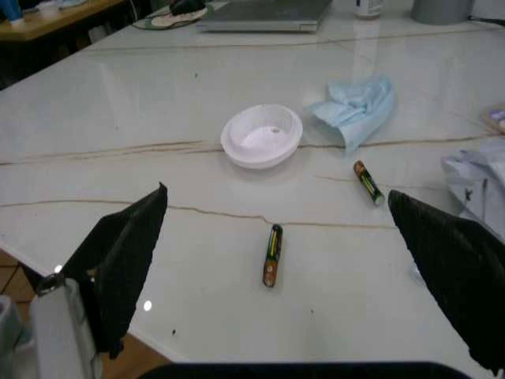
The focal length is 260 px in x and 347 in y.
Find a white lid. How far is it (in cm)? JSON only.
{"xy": [260, 136], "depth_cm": 31.2}
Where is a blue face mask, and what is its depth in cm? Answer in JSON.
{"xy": [360, 106], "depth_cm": 29.3}
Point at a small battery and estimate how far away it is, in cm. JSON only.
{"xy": [364, 175], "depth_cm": 23.7}
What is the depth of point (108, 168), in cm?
31.9
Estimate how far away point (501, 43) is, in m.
0.38
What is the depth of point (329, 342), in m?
0.16
